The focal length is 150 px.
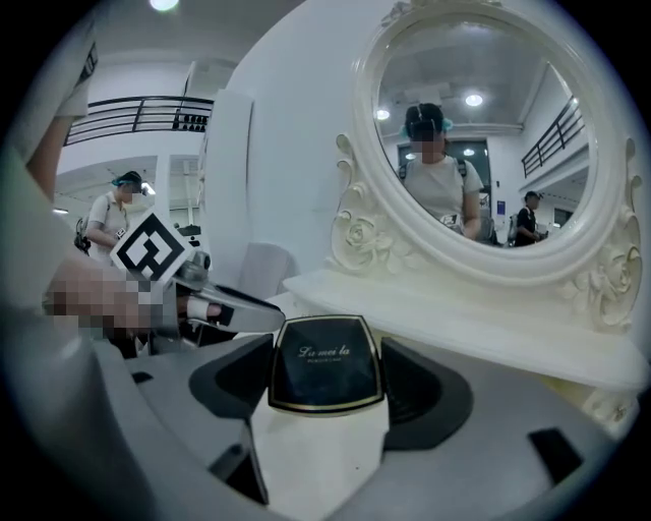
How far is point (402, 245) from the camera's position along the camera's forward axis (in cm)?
26.4

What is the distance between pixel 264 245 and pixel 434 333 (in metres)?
0.717

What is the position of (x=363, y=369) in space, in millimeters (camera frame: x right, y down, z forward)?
(25, 75, 90)

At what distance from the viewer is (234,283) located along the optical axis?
2.793 ft

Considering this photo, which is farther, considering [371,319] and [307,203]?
[307,203]

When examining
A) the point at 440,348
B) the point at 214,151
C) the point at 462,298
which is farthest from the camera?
the point at 214,151

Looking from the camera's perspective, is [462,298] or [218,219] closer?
[462,298]

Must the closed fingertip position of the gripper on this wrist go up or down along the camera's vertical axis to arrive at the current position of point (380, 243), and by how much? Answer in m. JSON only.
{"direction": "up", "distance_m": 0.086}

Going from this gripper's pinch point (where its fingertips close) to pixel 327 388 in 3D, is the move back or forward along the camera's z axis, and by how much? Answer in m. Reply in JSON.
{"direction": "back", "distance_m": 0.025}

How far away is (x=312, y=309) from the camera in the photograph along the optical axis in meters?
0.274

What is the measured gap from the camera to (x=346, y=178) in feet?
1.032

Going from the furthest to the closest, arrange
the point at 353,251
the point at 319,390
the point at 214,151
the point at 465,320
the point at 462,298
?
the point at 214,151 → the point at 353,251 → the point at 462,298 → the point at 465,320 → the point at 319,390

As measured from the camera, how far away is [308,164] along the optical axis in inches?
17.86

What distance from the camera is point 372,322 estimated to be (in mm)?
186

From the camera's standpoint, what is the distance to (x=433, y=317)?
180mm

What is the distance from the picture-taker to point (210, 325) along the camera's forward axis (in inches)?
5.05

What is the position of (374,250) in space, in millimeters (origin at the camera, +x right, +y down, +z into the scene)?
(95, -19, 300)

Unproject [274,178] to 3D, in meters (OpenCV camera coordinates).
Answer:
(-0.235, -0.361, 0.611)

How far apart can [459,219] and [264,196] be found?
0.747m

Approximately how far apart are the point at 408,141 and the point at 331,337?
35.6 centimetres

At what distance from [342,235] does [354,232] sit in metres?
0.053

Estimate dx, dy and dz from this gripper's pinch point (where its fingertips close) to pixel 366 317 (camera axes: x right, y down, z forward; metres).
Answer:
(0.059, 0.023, 0.085)

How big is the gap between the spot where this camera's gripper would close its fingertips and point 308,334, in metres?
0.007

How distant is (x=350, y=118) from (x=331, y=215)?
244 millimetres

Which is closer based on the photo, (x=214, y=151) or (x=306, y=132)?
(x=306, y=132)

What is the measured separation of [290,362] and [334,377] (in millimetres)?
31

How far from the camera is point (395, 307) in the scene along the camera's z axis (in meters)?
0.212
